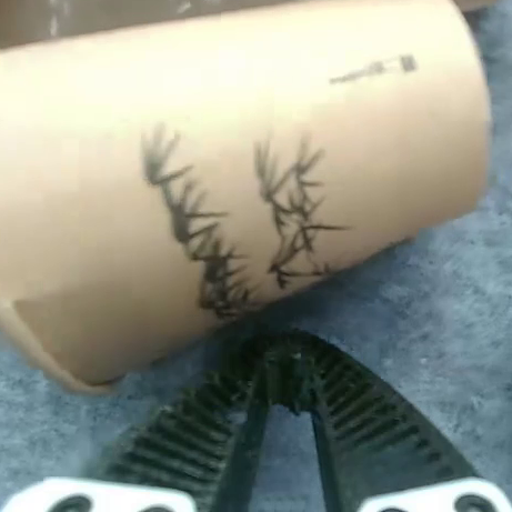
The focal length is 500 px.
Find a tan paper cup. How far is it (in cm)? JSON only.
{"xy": [162, 178], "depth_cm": 7.8}
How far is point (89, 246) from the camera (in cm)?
7.6
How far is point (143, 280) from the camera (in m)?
0.081
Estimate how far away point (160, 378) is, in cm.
13.7
